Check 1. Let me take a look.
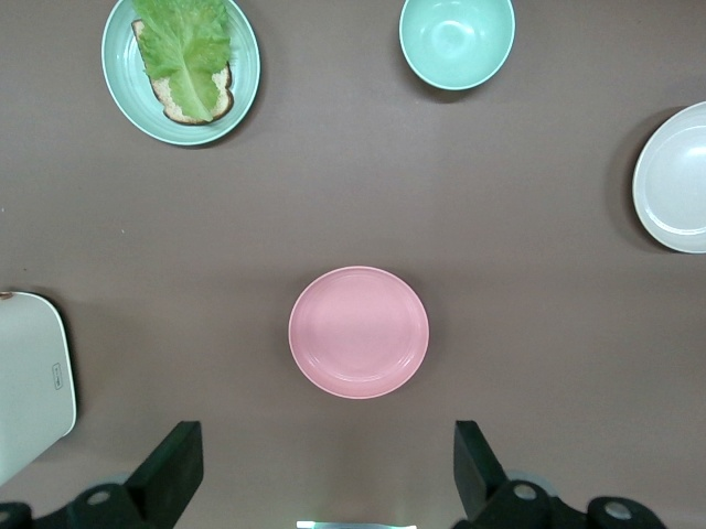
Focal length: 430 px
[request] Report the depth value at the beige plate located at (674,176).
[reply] 566 millimetres.
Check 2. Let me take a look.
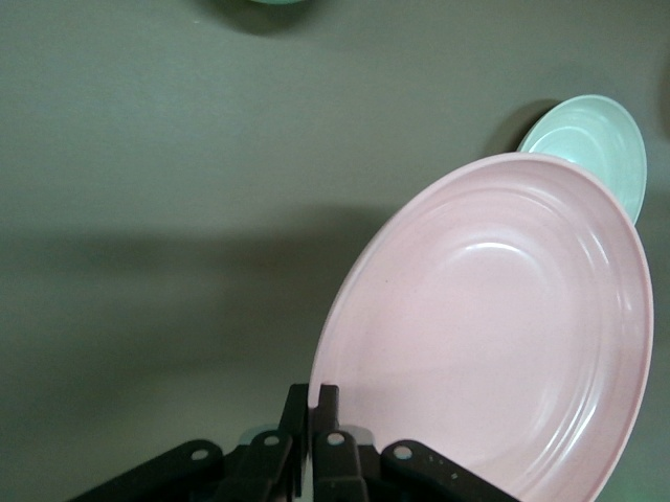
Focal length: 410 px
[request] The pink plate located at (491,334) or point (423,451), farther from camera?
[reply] The pink plate located at (491,334).
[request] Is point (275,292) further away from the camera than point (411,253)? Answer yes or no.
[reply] Yes.
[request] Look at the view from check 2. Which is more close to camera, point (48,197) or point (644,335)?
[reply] Point (644,335).
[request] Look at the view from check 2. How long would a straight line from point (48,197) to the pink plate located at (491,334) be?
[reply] 297 millimetres.
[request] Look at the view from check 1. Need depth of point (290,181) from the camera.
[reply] 584 millimetres.
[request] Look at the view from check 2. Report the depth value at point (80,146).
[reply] 279 millimetres.
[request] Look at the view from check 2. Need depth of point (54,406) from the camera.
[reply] 305 millimetres.
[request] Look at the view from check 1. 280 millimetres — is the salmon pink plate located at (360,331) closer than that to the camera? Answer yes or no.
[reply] No.
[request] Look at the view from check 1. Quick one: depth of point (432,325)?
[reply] 623 millimetres.
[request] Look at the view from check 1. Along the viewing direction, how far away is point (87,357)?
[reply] 642 millimetres.
